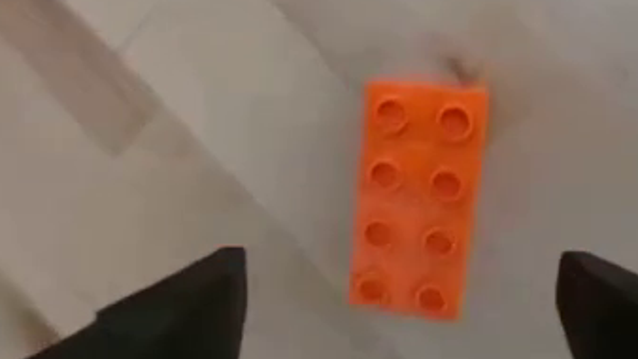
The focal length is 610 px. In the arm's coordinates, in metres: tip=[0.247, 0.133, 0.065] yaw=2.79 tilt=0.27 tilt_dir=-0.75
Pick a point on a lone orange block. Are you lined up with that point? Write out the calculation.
Lone orange block: at (419, 199)
Going straight down, the gripper lands at: (438, 193)
Error right in the image ~ -0.004 m
Error up in the image ~ -0.003 m
Image right, in the arm's axes = (cos(yaw), sin(yaw)) = (cos(2.79), sin(2.79)) = (-0.939, 0.344)
Image up, in the arm's axes = (-sin(yaw), cos(yaw)) = (-0.344, -0.939)
Move = error right * image right + error up * image up = -0.004 * (-0.939, 0.344) + (-0.003) * (-0.344, -0.939) = (0.005, 0.001) m
Target = tip + move = (0.247, 0.133) + (0.005, 0.001) = (0.252, 0.134) m
Length of the move = sqrt(0.005**2 + 0.001**2) = 0.005 m
Lined up (within 0.02 m)? 0.005 < 0.02, so yes
